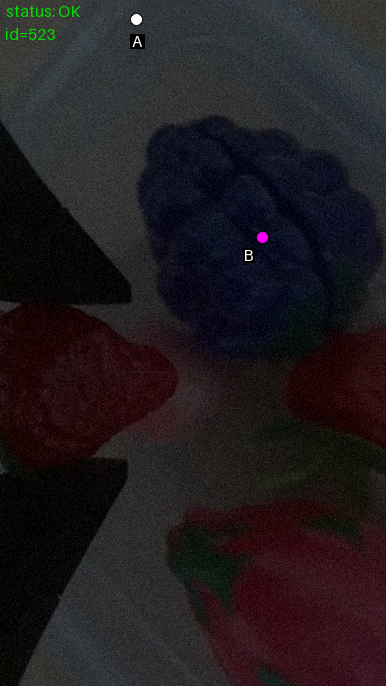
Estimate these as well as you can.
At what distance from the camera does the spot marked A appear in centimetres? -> 15.5 cm
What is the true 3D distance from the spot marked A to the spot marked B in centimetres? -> 9.6 cm
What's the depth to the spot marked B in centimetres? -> 10.2 cm
